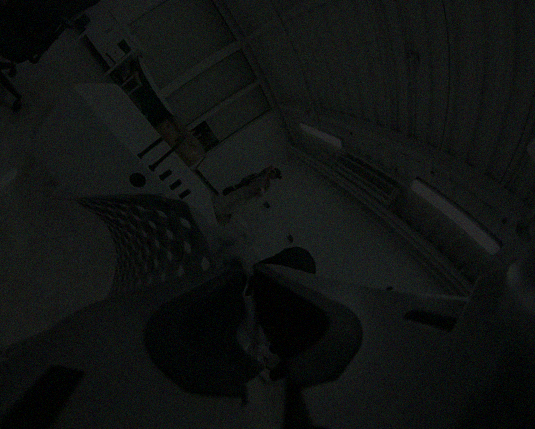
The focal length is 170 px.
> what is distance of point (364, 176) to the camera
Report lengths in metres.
2.76 meters, roughly.
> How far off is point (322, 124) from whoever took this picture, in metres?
3.03 meters.
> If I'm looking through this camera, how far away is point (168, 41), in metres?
Estimated at 1.99 meters.
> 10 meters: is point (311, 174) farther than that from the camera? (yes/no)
no
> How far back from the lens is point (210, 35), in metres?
The camera is 2.25 meters from point (210, 35).
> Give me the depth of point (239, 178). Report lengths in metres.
Approximately 4.74 meters.
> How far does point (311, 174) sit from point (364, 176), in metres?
Roughly 1.65 meters in a straight line.
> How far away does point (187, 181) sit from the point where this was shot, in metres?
That's 1.46 meters.
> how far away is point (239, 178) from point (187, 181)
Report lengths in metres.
3.37 meters or so.
